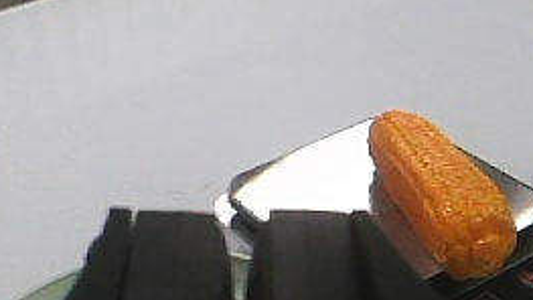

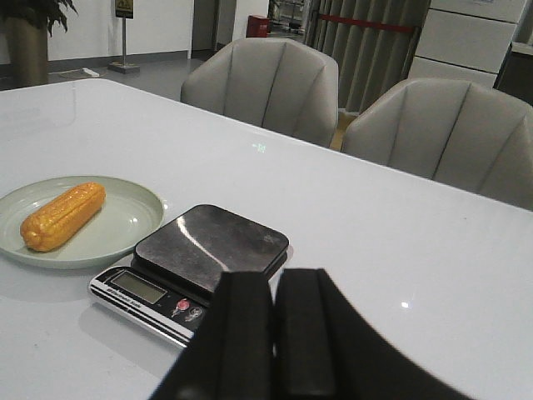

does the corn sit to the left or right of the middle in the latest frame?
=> left
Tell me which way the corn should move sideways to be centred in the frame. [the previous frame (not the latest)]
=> left
